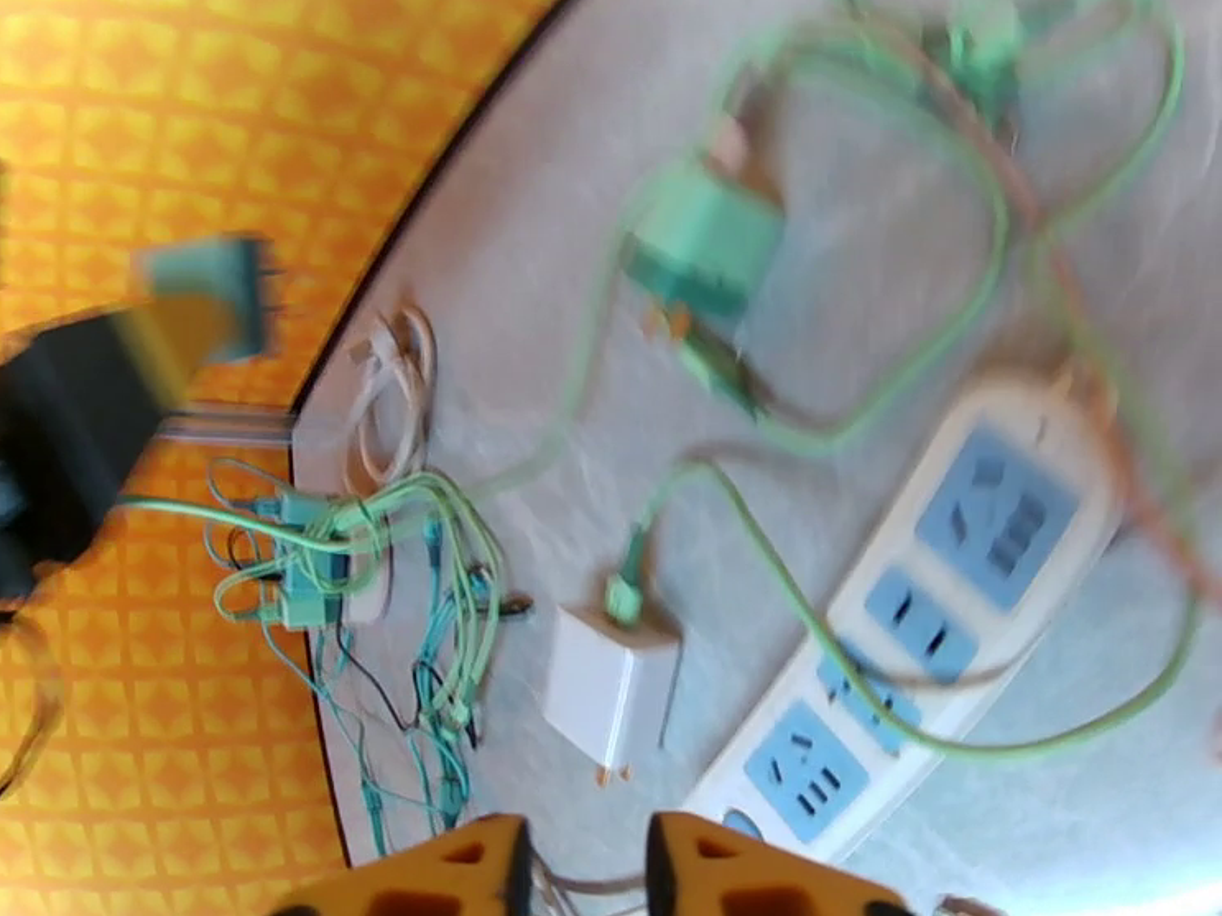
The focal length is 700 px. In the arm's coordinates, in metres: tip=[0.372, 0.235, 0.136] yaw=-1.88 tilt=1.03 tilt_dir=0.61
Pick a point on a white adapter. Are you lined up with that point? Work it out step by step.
White adapter: at (611, 694)
Where the gripper would land, going straight down: (924, 685)
Error right in the image: about -0.123 m
Error up in the image: about -0.022 m
Image right, in the arm's axes = (cos(yaw), sin(yaw)) = (cos(-1.88), sin(-1.88)) = (-0.304, -0.953)
Image up, in the arm's axes = (-sin(yaw), cos(yaw)) = (0.953, -0.304)
Move = error right * image right + error up * image up = -0.123 * (-0.304, -0.953) + (-0.022) * (0.953, -0.304) = (0.016, 0.124) m
Target = tip + move = (0.372, 0.235) + (0.016, 0.124) = (0.388, 0.359) m
Length of the move = sqrt(0.016^2 + 0.124^2) = 0.125 m
Lined up (within 0.02 m)? 0.125 >= 0.02, so no
